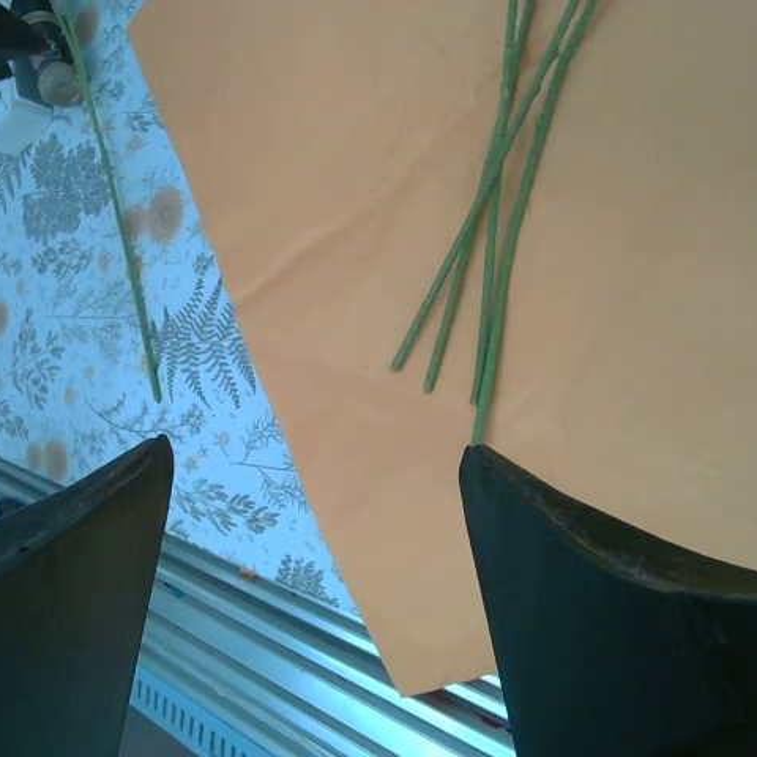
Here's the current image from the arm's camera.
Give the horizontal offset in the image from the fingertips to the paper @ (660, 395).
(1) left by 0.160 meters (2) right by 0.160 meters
(2)

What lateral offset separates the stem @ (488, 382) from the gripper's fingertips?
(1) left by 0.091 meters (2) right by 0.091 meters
(2)

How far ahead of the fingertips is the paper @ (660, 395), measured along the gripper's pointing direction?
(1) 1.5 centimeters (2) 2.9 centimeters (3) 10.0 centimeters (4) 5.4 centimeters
(3)

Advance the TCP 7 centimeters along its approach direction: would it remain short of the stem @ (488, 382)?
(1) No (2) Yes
(2)

